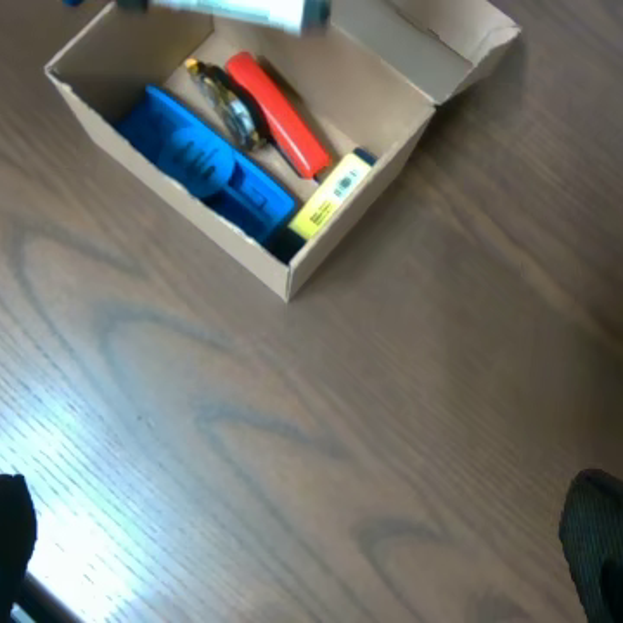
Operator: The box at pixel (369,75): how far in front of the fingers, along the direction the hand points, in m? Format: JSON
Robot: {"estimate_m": 0.308}
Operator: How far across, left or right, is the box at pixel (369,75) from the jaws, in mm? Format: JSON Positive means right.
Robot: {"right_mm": 46}
